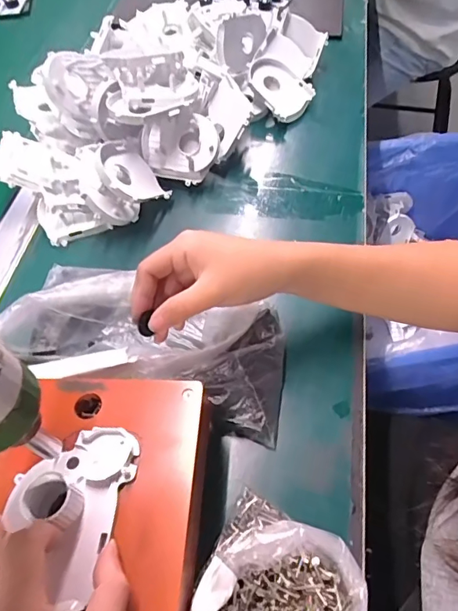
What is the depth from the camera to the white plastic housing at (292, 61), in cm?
61.3
